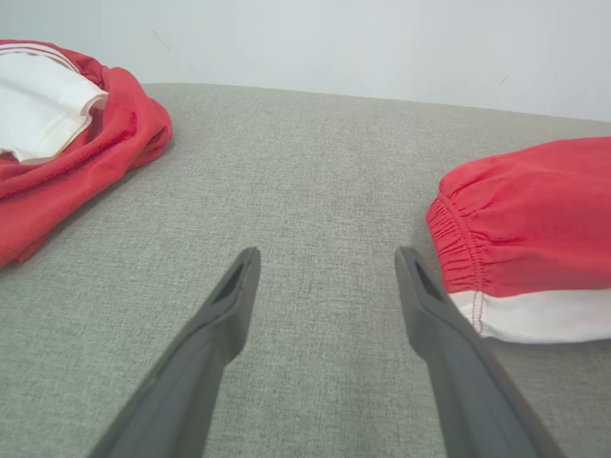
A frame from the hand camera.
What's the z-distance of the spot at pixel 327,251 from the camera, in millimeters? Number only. 204
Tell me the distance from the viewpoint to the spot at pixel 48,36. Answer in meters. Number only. 0.629
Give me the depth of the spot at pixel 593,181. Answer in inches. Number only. 6.2
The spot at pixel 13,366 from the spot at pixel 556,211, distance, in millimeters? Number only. 269
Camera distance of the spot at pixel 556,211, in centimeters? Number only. 14.9
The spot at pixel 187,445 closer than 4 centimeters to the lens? nope
